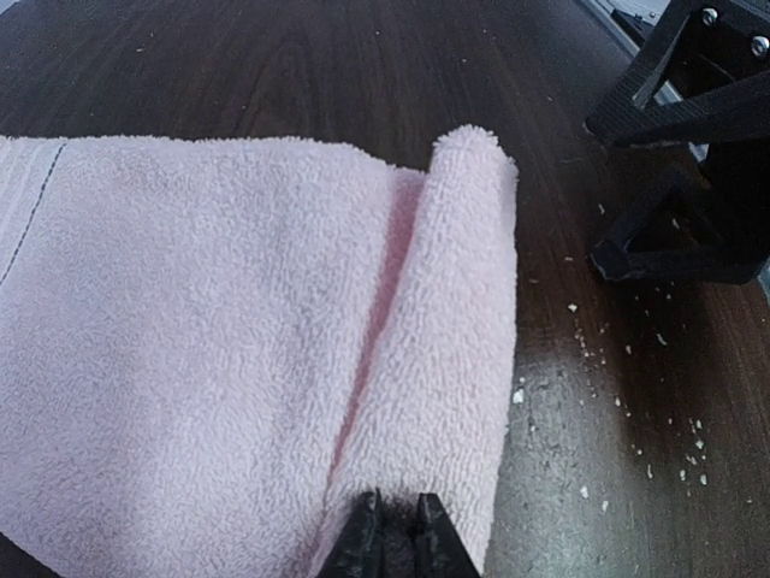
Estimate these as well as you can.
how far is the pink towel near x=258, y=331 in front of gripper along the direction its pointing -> roughly 2.7 cm
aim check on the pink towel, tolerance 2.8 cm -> no
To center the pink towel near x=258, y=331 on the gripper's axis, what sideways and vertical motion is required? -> 3.8 cm left / 3.7 cm up
